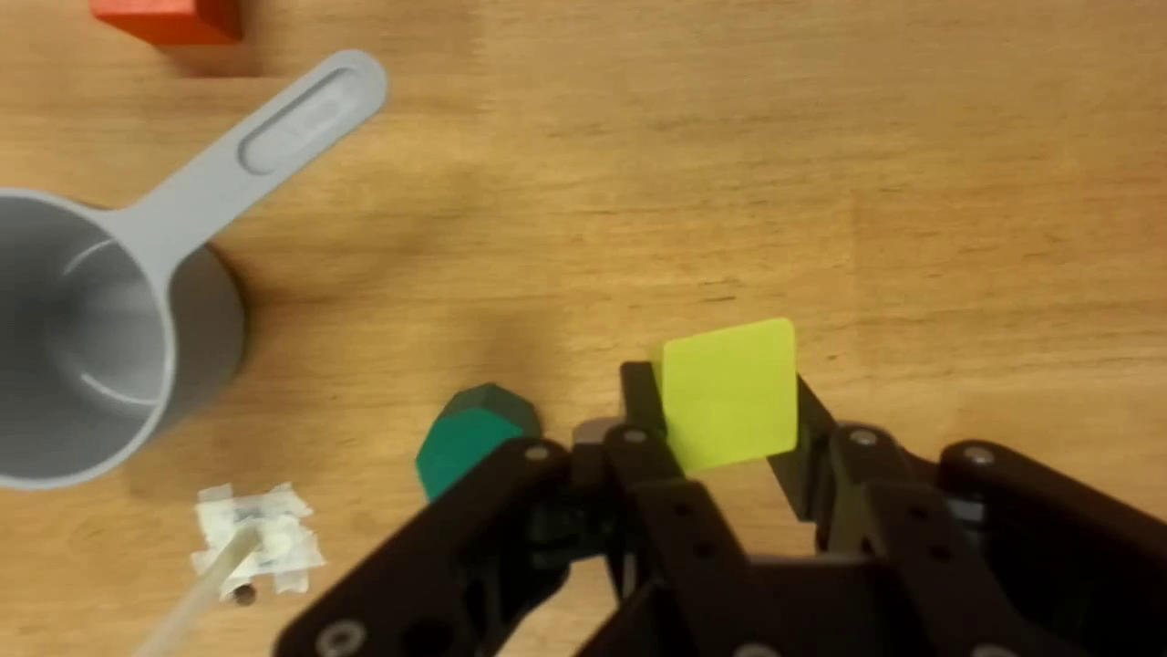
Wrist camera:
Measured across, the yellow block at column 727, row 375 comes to 2.8 cm.
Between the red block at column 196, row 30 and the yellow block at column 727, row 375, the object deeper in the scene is the red block.
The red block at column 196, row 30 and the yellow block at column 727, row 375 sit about 20.4 cm from each other.
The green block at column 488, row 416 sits 21.3 cm from the camera.
